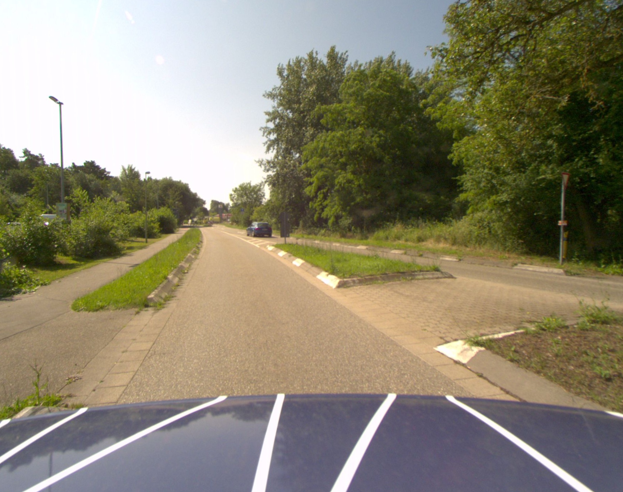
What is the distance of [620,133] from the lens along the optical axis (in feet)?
35.9

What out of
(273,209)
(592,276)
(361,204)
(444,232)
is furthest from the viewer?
(273,209)

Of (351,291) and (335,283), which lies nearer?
(351,291)

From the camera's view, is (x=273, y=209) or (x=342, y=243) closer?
(x=342, y=243)

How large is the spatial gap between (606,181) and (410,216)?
12906 mm

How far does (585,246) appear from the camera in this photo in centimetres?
1308

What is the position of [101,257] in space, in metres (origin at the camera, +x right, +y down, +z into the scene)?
(-11.11, 0.59, 16.44)

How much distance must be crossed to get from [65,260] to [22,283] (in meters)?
7.96

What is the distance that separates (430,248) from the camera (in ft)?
59.4

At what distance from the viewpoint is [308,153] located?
2781 centimetres

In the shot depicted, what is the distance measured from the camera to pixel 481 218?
62.4 feet

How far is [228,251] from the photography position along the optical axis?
17.5m

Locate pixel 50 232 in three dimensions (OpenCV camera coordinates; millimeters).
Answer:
(-11573, -587, 13480)

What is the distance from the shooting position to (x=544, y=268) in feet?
37.0

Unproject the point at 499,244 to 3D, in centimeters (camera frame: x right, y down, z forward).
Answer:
(828, -12, 1553)

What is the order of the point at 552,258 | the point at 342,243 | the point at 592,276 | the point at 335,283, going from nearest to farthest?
the point at 335,283 → the point at 592,276 → the point at 552,258 → the point at 342,243

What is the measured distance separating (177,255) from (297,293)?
29.5 ft

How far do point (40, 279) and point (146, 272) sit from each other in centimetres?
449

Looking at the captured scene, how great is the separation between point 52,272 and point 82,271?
5.65 feet

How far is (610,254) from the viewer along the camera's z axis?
12.5 metres

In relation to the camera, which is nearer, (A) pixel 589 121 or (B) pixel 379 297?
(B) pixel 379 297

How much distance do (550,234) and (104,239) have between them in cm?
2122

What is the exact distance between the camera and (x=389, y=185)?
25.7 metres
